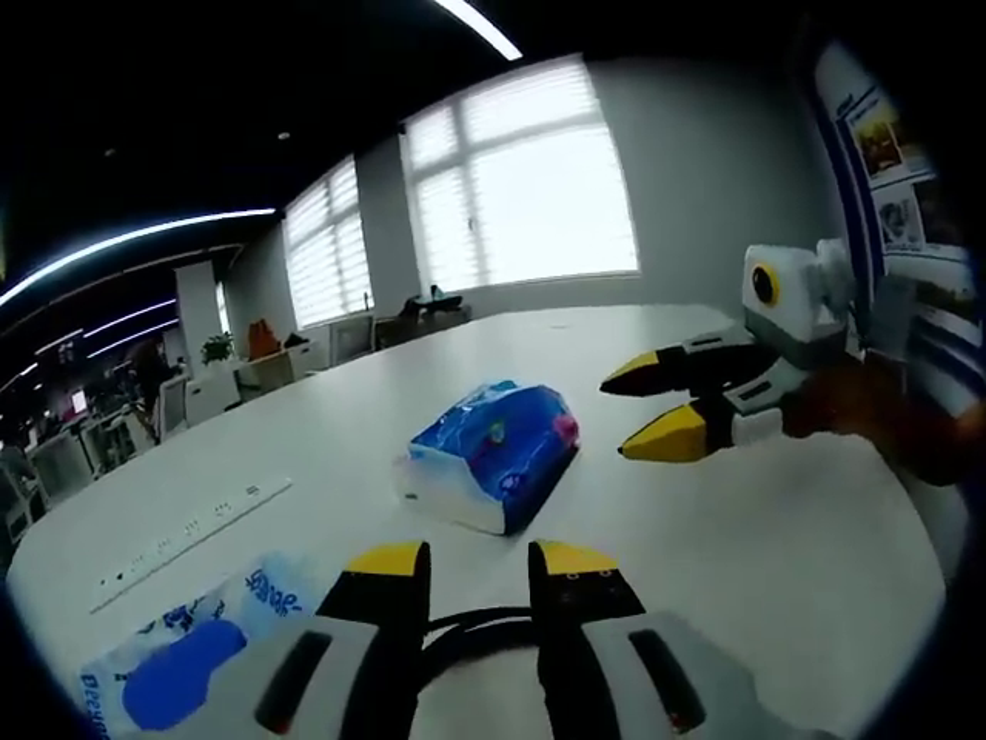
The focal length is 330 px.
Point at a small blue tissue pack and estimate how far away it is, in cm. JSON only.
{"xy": [487, 463], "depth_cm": 20.7}
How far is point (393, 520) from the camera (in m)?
0.221
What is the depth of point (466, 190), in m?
2.180
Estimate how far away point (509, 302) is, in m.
2.285
